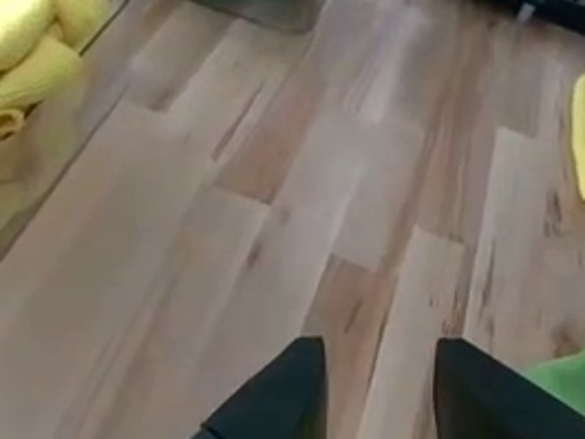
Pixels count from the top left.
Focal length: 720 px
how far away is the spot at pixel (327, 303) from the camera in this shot Its depth is about 406 mm.
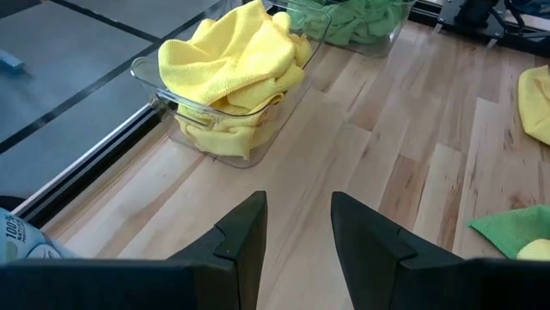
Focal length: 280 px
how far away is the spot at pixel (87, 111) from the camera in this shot Its depth is about 1619 mm.
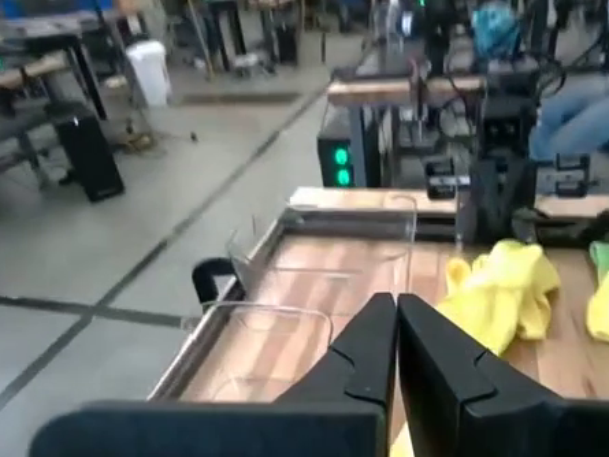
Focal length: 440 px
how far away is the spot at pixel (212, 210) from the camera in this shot Its depth is about 3029 mm.
